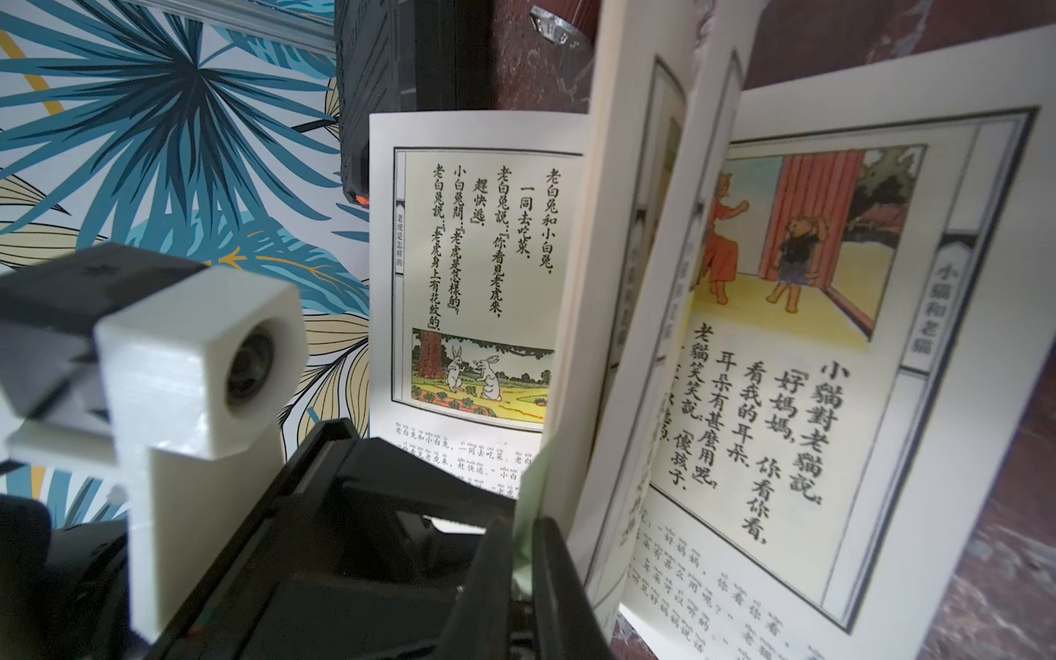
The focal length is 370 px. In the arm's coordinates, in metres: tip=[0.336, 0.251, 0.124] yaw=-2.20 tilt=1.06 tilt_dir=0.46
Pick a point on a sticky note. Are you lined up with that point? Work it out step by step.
Sticky note: pixel (529, 487)
Where the gripper would land, going straight down: (739, 452)
Error right in the image ≈ 0.002 m
Error up in the image ≈ 0.013 m (measured parallel to the ground, though from here the point appears below the landing spot)
Image right, in the arm's axes = (cos(yaw), sin(yaw)) = (cos(-2.20), sin(-2.20)) = (-0.589, -0.808)
Image up, in the arm's axes = (-sin(yaw), cos(yaw)) = (0.808, -0.589)
Move = error right · image right + error up · image up = 0.002 · (-0.589, -0.808) + 0.013 · (0.808, -0.589) = (0.009, -0.009) m
Target = tip + move = (0.336, 0.251) + (0.009, -0.009) = (0.345, 0.242) m
Length of the move = √(0.009² + (-0.009)²) = 0.013 m
Lined up (within 0.02 m)? 0.013 < 0.02, so yes
